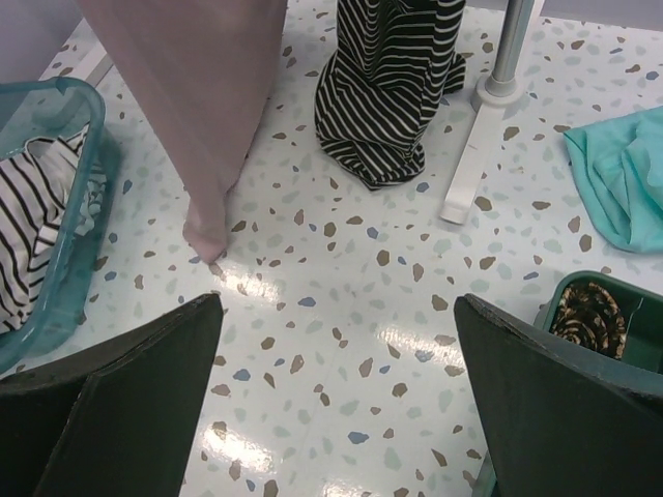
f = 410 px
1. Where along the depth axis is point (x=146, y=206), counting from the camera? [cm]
around 52.2 cm
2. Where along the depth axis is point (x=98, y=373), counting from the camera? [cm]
around 7.7 cm
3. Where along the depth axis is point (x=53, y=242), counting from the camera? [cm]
around 44.4 cm
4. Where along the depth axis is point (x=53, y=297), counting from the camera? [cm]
around 40.1 cm
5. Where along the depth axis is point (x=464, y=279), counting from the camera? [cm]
around 43.4 cm
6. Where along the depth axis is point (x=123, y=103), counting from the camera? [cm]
around 59.2 cm
